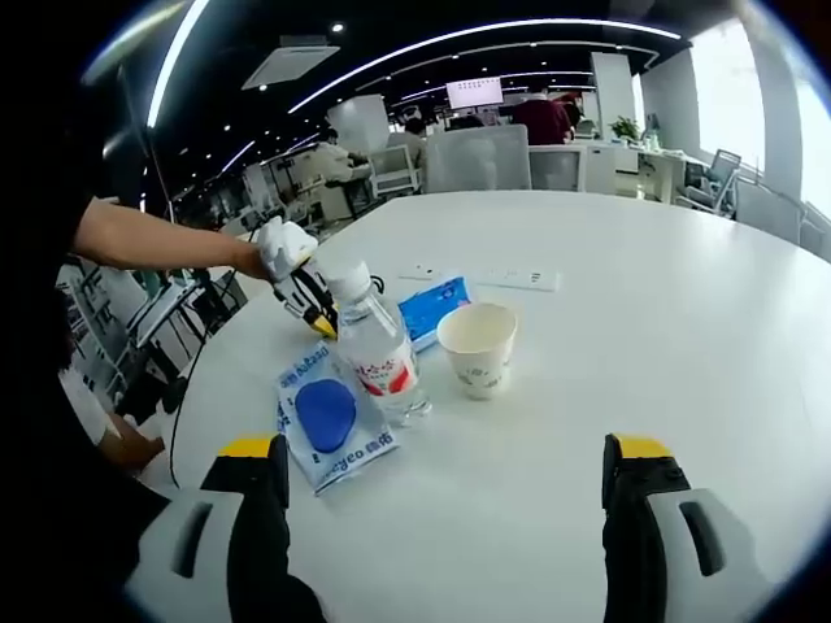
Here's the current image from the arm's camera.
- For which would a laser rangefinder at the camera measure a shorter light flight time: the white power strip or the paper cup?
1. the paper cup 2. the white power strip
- 1. the paper cup
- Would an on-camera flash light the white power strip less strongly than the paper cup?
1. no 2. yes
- 2. yes
